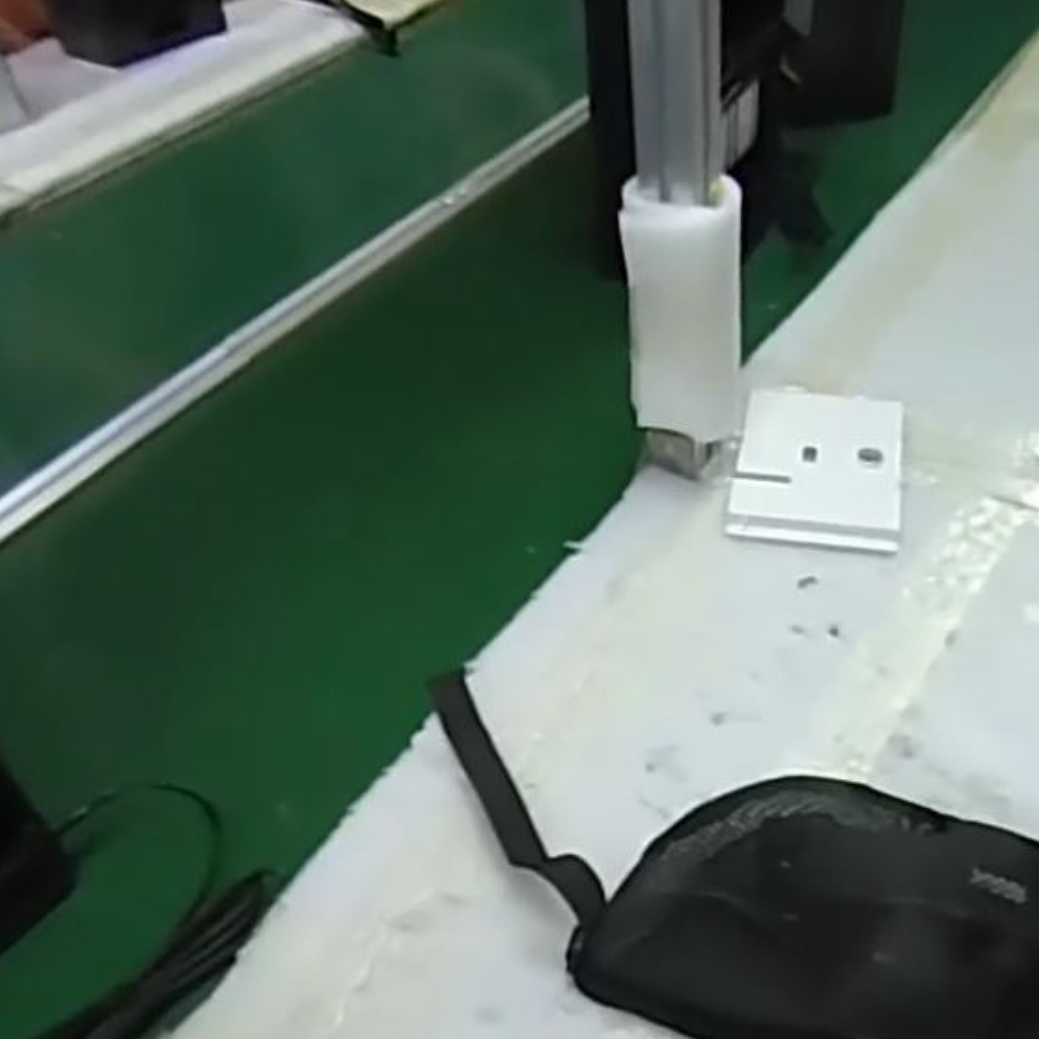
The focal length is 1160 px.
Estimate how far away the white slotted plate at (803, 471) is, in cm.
88.6
